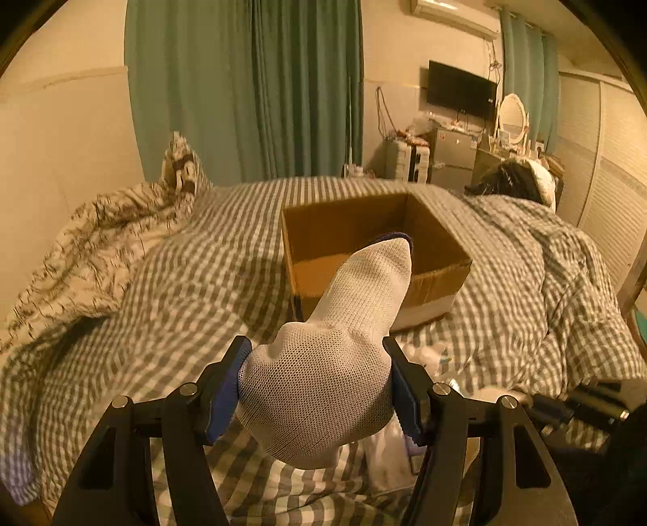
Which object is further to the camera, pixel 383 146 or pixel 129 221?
pixel 383 146

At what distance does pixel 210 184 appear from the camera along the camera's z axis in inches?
30.35

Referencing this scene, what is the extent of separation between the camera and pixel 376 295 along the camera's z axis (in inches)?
4.68

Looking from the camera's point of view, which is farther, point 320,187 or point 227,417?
point 320,187

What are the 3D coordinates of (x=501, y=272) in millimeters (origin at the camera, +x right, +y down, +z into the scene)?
(363, -10, 383)

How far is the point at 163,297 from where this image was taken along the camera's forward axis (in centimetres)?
30.9

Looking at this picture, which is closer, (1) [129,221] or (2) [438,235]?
(2) [438,235]

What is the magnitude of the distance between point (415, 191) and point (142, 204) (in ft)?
2.35

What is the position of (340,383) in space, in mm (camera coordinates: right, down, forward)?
(10, 41, 89)

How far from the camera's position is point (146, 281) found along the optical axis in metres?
0.36

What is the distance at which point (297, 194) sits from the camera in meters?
0.63

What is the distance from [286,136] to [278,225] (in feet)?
6.23

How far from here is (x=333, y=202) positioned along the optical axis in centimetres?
37.3

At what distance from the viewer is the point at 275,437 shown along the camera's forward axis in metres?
0.09

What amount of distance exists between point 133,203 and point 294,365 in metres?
0.61

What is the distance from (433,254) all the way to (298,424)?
1.058 feet

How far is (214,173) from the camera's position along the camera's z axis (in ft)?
4.05
